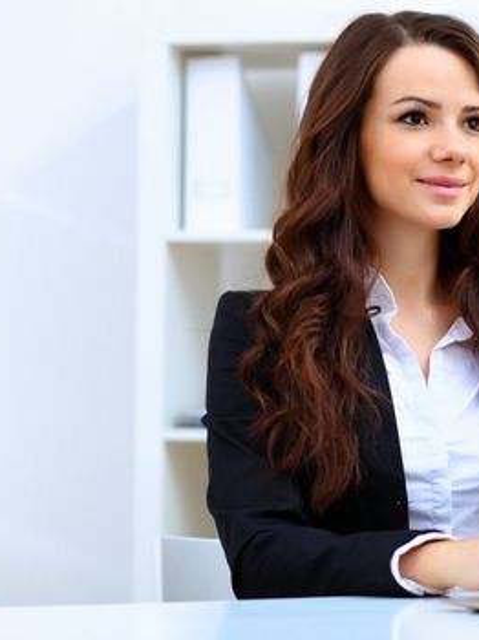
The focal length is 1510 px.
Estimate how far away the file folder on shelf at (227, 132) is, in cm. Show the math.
Edge pixels: (225, 54), (225, 233)
True span ≈ 37.1 cm
Span in the image = 233 − 54 = 179 px
Distance = focal length × true span ÷ span in the image = 1510 × 37.1 ÷ 179 = 313.0 cm
